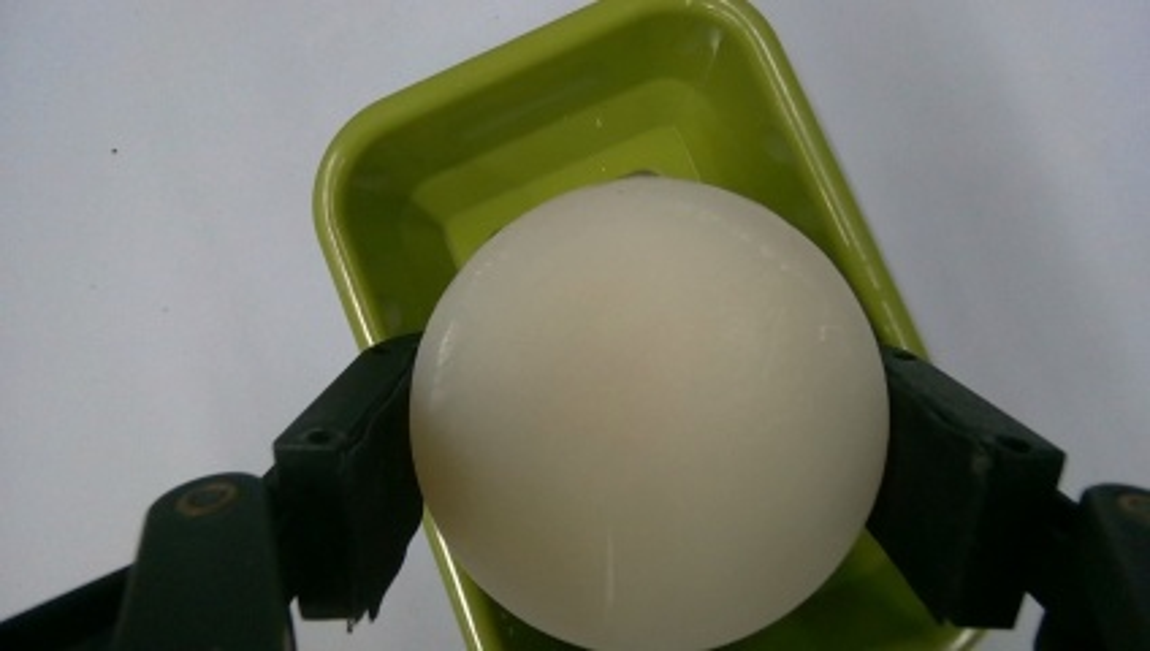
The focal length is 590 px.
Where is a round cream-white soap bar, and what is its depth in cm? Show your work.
Pixel: (649, 389)
Opposite edges: (413, 415), (885, 415)
Size in the image = 885 - 413 = 472 px
Actual size ≈ 6.3 cm
Depth = focal length · actual size / size in the image = 590 · 6.3 / 472 = 7.9 cm
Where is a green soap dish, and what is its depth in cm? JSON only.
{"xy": [649, 88], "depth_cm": 12.5}
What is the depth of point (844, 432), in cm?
7.6
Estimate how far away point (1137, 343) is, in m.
0.127
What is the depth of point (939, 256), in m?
0.132
